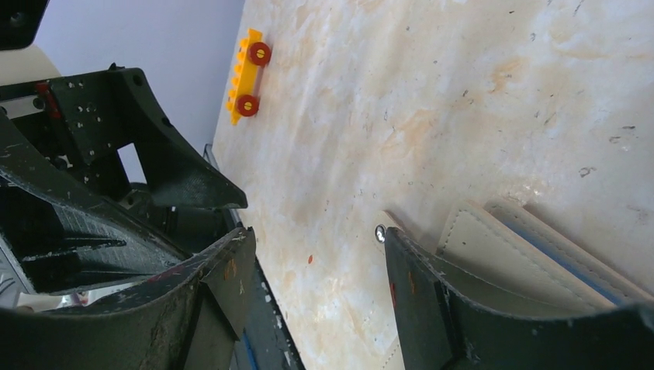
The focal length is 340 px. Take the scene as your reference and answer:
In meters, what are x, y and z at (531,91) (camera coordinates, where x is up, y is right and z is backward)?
(0.034, 0.074, -0.121)

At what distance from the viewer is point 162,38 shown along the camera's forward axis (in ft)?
2.009

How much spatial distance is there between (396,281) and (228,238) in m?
0.066

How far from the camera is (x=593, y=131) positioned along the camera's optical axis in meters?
0.102

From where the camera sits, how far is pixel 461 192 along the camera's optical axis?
5.55 inches

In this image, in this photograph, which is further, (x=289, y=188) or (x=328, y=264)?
(x=289, y=188)

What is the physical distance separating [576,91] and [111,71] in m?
0.250

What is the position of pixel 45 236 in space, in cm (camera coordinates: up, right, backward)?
(-2.7, -14.8, -17.4)

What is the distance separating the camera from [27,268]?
16.6 centimetres

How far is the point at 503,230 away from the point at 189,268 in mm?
99

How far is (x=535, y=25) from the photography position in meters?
0.123

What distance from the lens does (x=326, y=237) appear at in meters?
0.232

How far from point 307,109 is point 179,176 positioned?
0.387ft

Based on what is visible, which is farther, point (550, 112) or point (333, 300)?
point (333, 300)

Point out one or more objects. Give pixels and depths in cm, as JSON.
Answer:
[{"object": "card holder", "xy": [506, 259], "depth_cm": 10.7}]

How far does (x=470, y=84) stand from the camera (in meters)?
0.145

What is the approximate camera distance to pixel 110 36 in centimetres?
58.2

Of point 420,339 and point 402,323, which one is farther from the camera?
point 402,323
